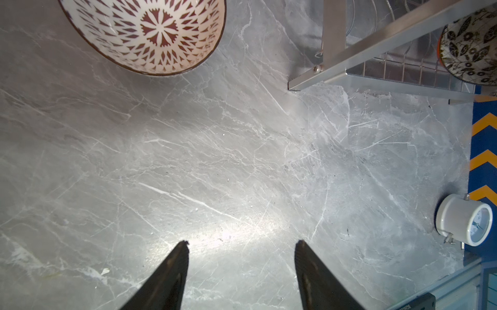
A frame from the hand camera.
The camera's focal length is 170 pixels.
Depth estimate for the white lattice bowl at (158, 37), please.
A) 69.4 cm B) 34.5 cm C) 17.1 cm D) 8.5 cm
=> C)
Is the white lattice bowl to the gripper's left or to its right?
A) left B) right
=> A)
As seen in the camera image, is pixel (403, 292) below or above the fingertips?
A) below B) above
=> A)
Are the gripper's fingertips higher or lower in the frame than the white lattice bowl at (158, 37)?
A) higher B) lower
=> B)
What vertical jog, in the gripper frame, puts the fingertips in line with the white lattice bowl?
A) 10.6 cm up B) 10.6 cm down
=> A)
